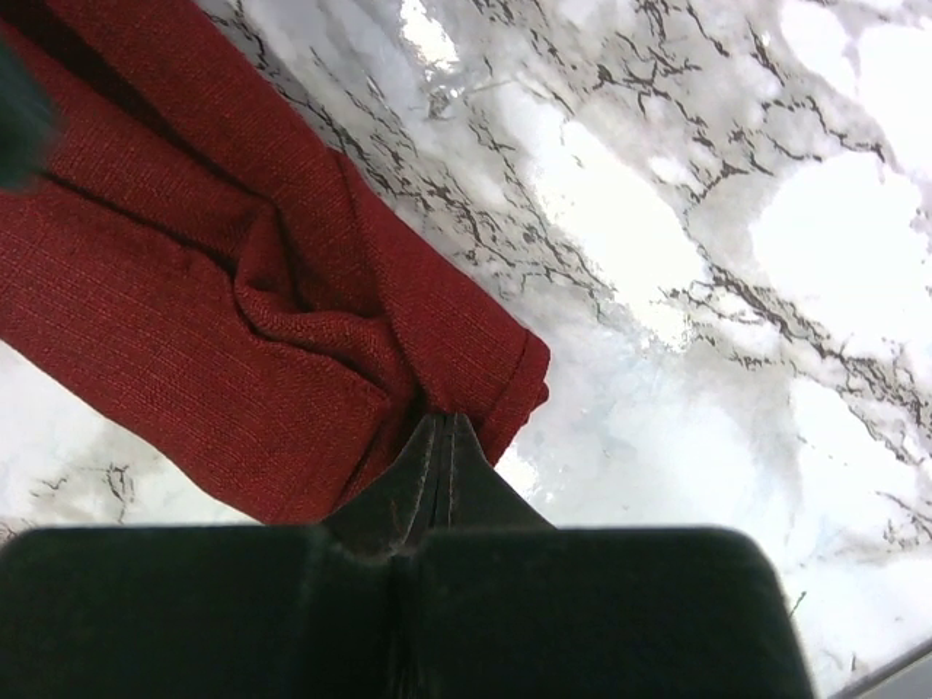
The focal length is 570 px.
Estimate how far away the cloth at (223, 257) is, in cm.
14.7
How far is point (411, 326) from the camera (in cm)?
14.0
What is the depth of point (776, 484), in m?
0.183
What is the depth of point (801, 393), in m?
0.173
